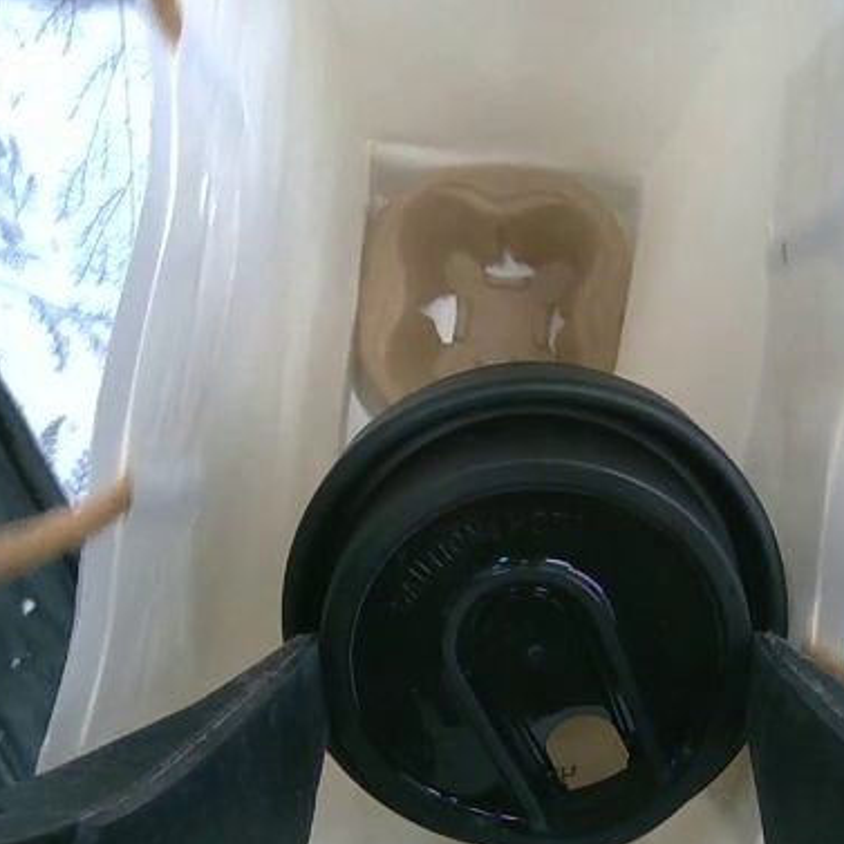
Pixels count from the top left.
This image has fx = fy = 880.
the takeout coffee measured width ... 8 cm.
